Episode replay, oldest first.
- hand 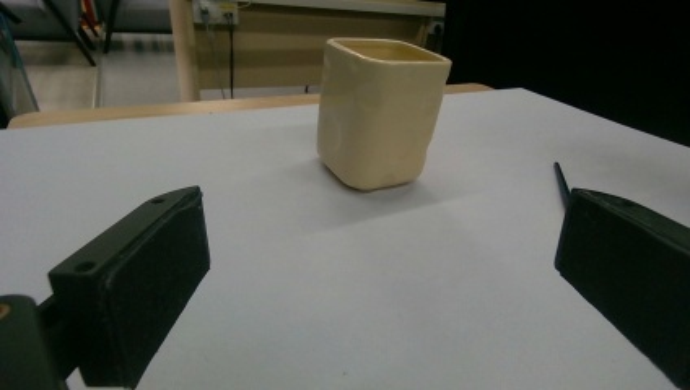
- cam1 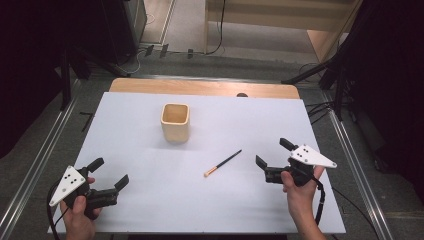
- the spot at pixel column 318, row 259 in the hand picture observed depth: 0.236 m.
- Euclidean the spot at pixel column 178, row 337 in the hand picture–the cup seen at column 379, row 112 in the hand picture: 0.192 m.
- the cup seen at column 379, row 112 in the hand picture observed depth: 0.262 m.
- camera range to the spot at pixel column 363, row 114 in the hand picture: 0.264 m.
